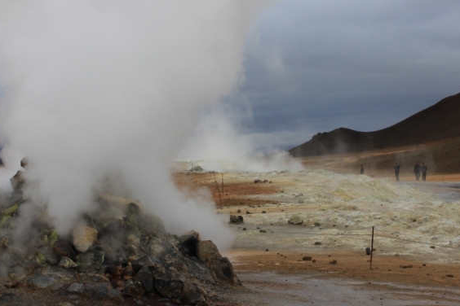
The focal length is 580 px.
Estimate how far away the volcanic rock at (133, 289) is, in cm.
825.0
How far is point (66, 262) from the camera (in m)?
8.418
